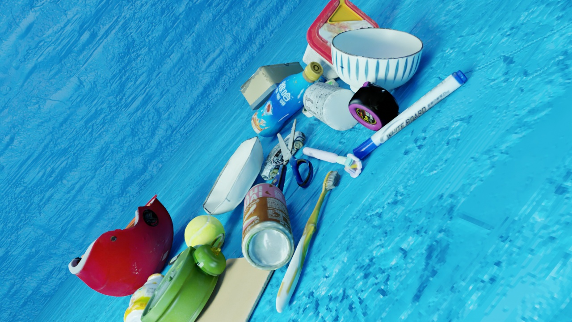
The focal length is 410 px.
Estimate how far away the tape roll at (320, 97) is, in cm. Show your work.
Edges: (331, 79), (315, 117)
Physical size across the view ≈ 7.9 cm
Size in pixels = √((331 - 315)² + (117 - 79)²) = 41 px
Distance = focal length × physical size / size in pixels = 410 × 7.9 / 41 = 79.0 cm
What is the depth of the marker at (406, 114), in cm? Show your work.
Edges: (354, 155), (463, 74)
Physical size across the view ≈ 15.2 cm
Size in pixels = √((463 - 354)² + (155 - 74)²) = 136 px
Distance = focal length × physical size / size in pixels = 410 × 15.2 / 136 = 45.8 cm
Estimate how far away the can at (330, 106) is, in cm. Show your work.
Edges: (303, 95), (353, 95)
Physical size across the view ≈ 7.7 cm
Size in pixels = 353 - 303 = 50 px
Distance = focal length × physical size / size in pixels = 410 × 7.7 / 50 = 63.1 cm
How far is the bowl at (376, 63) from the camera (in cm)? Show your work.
Edges: (331, 59), (420, 59)
Physical size across the view ≈ 11.9 cm
Size in pixels = 420 - 331 = 89 px
Distance = focal length × physical size / size in pixels = 410 × 11.9 / 89 = 54.8 cm
